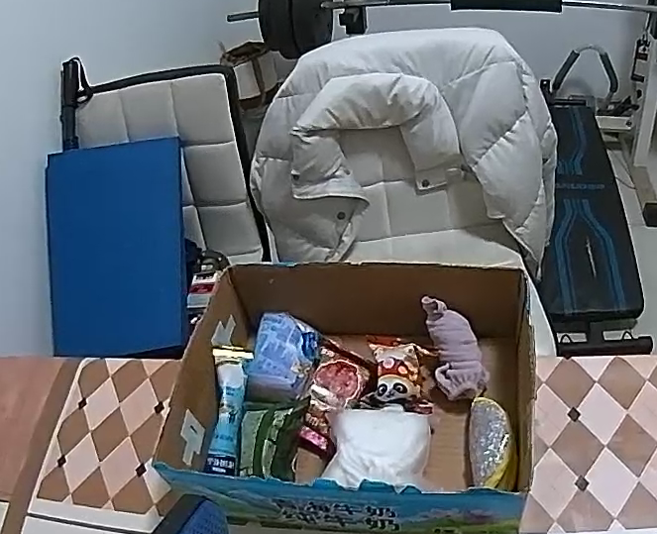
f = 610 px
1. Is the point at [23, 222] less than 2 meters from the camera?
Yes.
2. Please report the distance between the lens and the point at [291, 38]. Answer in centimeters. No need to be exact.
173 centimeters.
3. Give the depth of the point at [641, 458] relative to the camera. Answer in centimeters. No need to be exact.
53 centimeters.
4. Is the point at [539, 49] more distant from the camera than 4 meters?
No.
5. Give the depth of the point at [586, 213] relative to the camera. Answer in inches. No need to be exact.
64 inches.
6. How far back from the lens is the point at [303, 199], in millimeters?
1163 millimeters.
